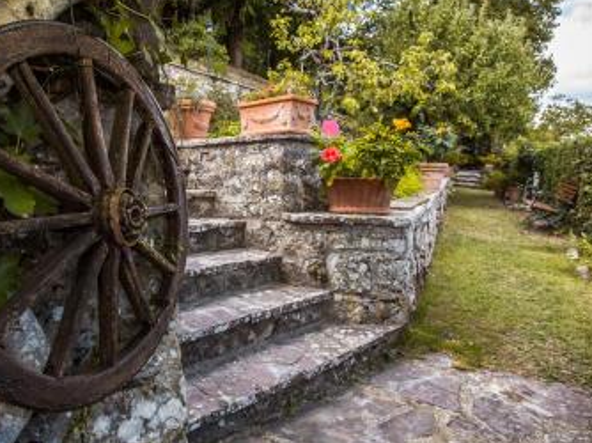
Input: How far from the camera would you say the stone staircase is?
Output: 2.48 metres
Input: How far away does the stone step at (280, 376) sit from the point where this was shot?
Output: 2.20 metres
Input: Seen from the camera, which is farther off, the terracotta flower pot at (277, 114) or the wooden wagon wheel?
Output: the terracotta flower pot
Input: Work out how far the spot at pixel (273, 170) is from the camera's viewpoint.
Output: 3.14 metres
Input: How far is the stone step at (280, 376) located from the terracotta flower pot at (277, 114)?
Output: 1.90 metres
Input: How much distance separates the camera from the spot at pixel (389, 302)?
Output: 2.89 metres
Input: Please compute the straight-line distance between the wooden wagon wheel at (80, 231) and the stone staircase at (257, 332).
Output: 1.35 metres
